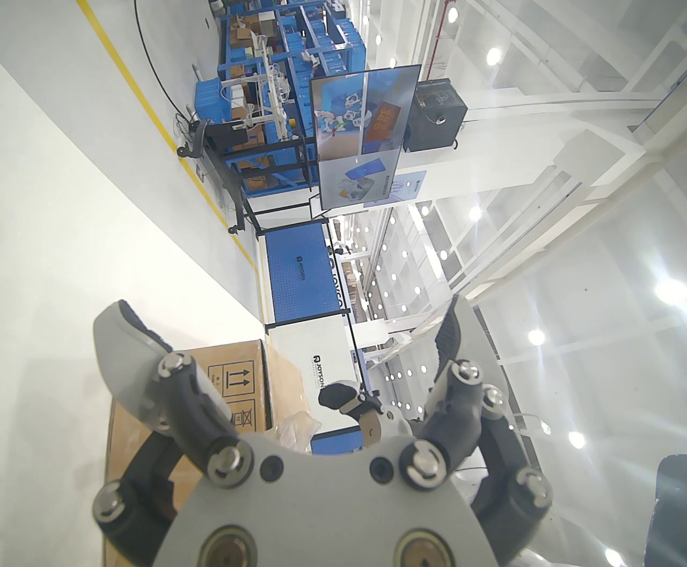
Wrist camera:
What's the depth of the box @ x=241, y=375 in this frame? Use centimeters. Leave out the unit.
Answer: 26
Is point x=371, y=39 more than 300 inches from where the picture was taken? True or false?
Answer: False.
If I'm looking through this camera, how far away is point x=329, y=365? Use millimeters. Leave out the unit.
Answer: 3103
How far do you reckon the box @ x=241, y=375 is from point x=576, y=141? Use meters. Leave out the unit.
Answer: 5.00
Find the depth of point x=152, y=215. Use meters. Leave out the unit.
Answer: 1.42
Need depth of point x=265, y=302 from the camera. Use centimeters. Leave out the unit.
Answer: 340
